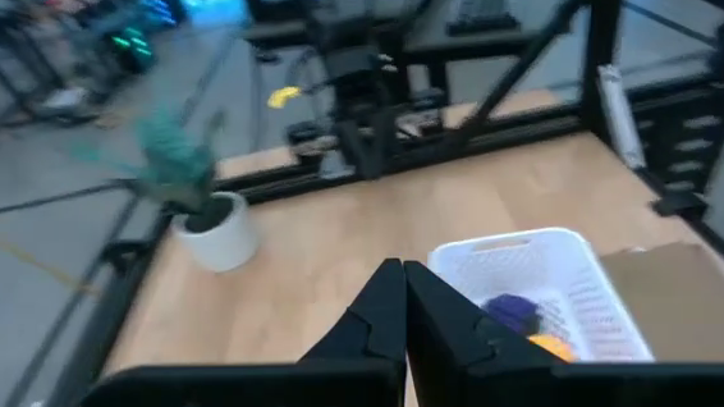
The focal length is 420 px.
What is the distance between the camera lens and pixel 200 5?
492.6 centimetres

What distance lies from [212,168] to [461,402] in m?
0.52

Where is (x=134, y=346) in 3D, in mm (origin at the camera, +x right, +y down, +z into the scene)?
(-286, 180, 519)

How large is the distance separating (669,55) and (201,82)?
3425 mm

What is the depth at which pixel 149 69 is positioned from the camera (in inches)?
168.87

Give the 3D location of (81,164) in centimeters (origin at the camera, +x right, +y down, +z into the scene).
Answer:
(-198.5, -27.4, 294.3)

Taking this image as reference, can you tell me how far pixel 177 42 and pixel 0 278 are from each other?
11.718ft

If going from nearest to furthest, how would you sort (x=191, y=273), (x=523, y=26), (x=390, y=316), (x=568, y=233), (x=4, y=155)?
1. (x=390, y=316)
2. (x=568, y=233)
3. (x=191, y=273)
4. (x=523, y=26)
5. (x=4, y=155)

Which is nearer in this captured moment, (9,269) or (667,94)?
(667,94)

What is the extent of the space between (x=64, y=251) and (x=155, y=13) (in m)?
3.34

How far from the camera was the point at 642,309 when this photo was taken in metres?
0.41

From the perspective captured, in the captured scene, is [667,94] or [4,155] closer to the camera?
[667,94]

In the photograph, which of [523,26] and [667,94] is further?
[523,26]

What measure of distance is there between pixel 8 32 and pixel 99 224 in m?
2.24

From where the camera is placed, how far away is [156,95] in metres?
3.67

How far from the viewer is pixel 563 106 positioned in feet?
2.31

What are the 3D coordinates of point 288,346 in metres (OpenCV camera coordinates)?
(-0.084, 0.164, 0.474)

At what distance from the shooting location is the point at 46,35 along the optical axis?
3.44 meters

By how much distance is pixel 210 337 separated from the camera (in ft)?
1.66

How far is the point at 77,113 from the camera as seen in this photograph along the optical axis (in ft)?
11.37

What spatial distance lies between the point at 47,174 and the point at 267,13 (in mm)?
2733

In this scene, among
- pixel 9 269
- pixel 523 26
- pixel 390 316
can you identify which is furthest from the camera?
pixel 9 269

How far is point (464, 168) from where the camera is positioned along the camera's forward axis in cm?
66.1
